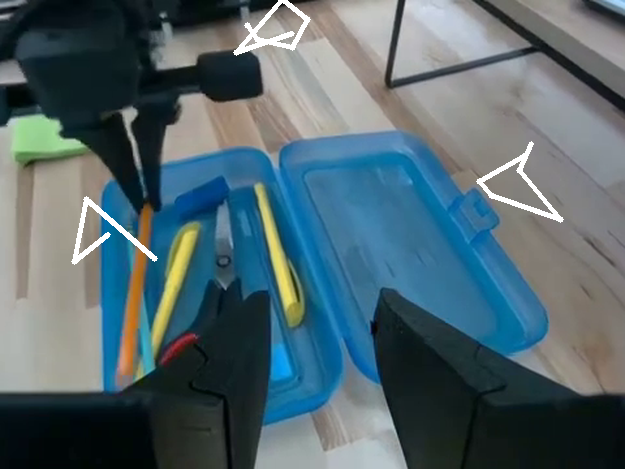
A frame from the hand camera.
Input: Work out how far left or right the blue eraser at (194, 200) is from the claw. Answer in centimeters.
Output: Left by 8.8 cm
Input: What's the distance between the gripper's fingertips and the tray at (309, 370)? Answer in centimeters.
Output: 18.8 cm
